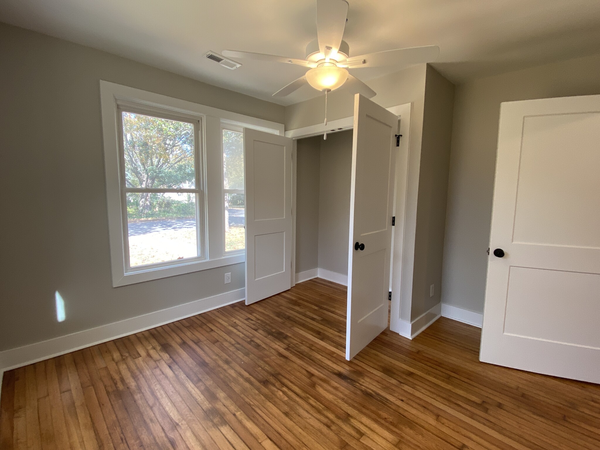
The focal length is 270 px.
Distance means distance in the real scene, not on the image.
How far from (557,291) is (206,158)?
10.9 feet

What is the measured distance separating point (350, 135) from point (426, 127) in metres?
1.53

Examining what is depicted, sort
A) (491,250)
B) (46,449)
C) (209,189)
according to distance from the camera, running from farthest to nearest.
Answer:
(209,189) → (491,250) → (46,449)

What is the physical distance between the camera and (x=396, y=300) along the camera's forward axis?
104 inches

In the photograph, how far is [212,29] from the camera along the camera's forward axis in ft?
6.36

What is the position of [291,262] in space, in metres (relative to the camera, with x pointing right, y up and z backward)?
(-0.13, -0.52, -3.84)

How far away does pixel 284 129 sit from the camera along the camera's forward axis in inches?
147

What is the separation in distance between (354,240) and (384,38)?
4.90 ft

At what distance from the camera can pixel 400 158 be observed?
2525mm

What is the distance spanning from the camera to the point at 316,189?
424cm

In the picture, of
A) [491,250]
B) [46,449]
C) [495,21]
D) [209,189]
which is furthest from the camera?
[209,189]

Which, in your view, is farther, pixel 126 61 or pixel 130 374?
pixel 126 61

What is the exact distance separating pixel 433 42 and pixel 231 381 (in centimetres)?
291

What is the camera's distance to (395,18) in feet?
5.71

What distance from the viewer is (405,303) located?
260cm

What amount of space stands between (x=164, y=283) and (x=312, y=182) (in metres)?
2.43

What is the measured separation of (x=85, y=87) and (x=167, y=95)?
652mm

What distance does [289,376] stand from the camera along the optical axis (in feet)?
6.66

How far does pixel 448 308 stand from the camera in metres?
3.02

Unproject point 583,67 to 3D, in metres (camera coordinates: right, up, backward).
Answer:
(2.28, 1.26, -2.18)

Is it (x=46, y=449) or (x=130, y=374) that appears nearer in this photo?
(x=46, y=449)

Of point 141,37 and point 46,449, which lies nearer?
point 46,449

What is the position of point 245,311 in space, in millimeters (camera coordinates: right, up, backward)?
(-622, -993, -3129)
